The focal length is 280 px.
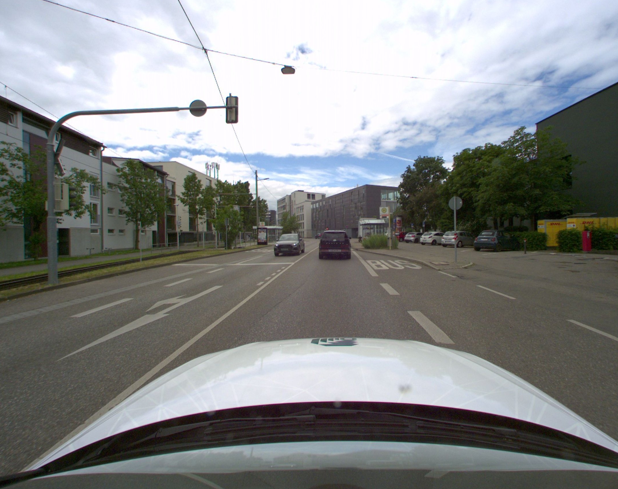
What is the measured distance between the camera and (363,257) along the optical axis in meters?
16.7

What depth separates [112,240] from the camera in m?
32.4

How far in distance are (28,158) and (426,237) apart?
3261 cm

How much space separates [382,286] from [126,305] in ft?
20.3

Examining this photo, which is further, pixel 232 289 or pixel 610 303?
pixel 232 289

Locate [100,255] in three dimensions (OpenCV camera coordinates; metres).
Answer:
(-19.29, 0.89, 27.75)

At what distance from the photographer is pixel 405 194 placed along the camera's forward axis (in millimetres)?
45033

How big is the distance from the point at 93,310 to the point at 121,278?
5.15 m

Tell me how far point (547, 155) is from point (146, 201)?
1511 inches

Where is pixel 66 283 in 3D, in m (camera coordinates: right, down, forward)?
(-7.97, 1.23, 9.97)

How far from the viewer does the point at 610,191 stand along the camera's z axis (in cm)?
1877

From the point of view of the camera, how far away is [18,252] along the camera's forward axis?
21444mm

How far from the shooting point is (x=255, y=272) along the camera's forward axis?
1161cm

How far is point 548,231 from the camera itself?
18.2m

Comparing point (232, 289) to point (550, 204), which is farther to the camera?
point (550, 204)

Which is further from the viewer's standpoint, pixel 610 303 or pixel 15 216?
pixel 15 216

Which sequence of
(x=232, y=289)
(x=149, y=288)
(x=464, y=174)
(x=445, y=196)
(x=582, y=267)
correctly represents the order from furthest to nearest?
(x=445, y=196) > (x=464, y=174) > (x=582, y=267) > (x=149, y=288) > (x=232, y=289)

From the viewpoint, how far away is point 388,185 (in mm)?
69686

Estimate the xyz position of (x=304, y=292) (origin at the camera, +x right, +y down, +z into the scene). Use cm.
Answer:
(-8, 120, 719)

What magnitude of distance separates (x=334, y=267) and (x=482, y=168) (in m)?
20.7

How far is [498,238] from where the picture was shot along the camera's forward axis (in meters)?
17.8

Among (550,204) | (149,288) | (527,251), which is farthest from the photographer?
(550,204)

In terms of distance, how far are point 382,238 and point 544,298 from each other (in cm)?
1853
